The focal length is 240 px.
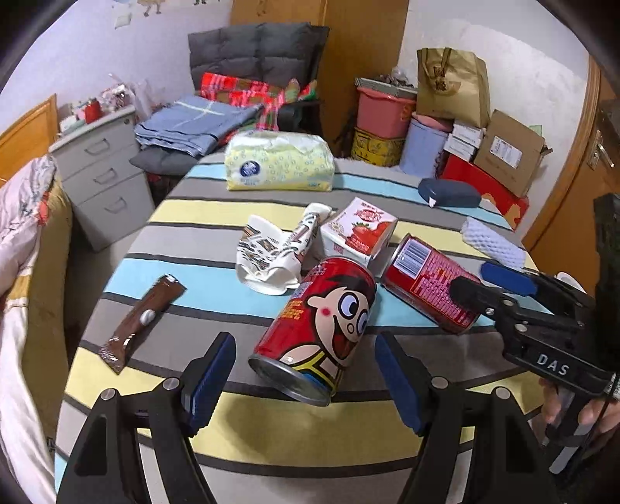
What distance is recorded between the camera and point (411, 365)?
0.083m

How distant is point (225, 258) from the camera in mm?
202

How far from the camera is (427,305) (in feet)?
0.540

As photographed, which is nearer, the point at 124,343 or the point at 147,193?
the point at 124,343

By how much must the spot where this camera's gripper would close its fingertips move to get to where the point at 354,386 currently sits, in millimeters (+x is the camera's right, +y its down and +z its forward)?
(31, 41, 11)

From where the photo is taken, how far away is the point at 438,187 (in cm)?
31.4

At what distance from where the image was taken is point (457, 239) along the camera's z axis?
0.268 metres

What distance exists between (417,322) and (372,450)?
0.108m

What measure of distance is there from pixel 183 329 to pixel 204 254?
0.076 metres

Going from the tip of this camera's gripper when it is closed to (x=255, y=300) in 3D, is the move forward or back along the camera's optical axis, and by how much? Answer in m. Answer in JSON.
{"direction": "forward", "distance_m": 0.047}

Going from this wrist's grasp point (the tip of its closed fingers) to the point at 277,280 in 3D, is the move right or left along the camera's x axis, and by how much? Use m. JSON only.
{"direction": "left", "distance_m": 0.021}

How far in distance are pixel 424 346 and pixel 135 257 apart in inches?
10.72

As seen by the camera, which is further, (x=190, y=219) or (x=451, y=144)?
(x=451, y=144)

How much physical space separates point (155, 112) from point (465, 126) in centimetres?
110.0

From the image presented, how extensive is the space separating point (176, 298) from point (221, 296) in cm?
3.8

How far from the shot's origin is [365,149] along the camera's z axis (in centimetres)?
94.4

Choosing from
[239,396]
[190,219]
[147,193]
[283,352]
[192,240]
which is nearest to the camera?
[283,352]

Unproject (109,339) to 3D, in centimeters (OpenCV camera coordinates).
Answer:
(-14.9, 5.2, 12.7)

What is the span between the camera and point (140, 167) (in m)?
0.488

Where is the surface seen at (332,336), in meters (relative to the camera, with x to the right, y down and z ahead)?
(0.012, 0.032, 0.114)

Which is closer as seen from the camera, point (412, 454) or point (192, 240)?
point (412, 454)

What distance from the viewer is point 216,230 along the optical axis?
225mm

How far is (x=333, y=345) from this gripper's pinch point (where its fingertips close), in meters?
0.022

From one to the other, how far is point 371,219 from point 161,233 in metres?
0.214

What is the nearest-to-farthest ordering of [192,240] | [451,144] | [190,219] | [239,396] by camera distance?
1. [239,396]
2. [192,240]
3. [190,219]
4. [451,144]

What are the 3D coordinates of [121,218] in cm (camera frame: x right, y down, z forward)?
(-83.7, -23.5, 81.0)

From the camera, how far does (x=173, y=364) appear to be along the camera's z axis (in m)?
0.134
